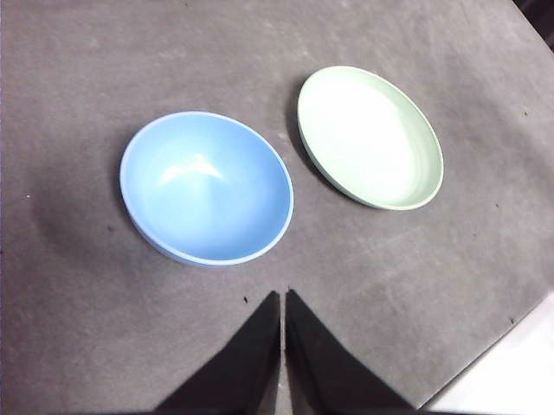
How far ahead of the fingertips is the plate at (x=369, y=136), measured along the gripper's pointing direction? No need to be exact.
Approximately 15 inches.
Would the tool's pointing direction hit within 2 inches of the bowl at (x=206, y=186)? True or false?
False.
What lateral offset do the fingertips have to make up to be aligned with the plate? No need to be exact.
4 inches to the right.
